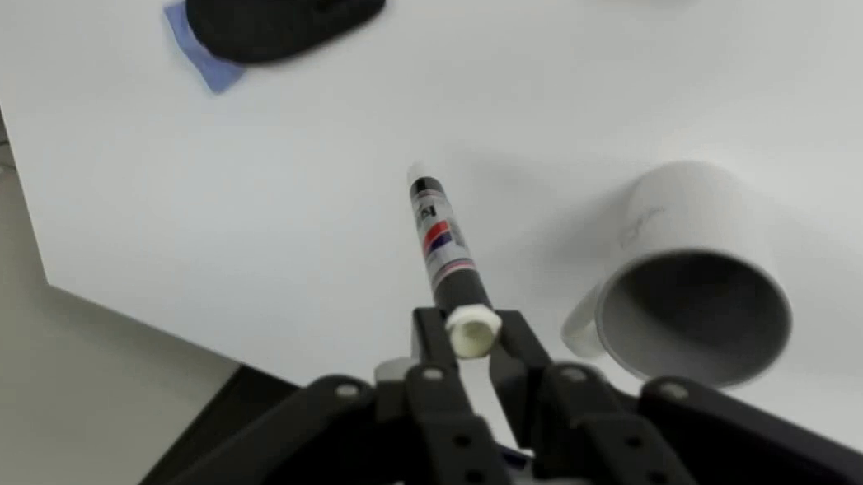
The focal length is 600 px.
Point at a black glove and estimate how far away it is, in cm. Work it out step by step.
Location: (276, 21)
Edges: (189, 23), (365, 23)
Apparent size = 365 - 189 = 176 px
True size ≈ 12.7 cm
Depth = focal length · true size / apparent size = 600 · 12.7 / 176 = 43.3 cm
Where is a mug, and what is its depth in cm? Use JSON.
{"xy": [696, 199], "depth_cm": 32.1}
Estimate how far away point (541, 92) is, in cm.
39.0
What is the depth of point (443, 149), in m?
0.437
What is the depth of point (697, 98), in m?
0.358
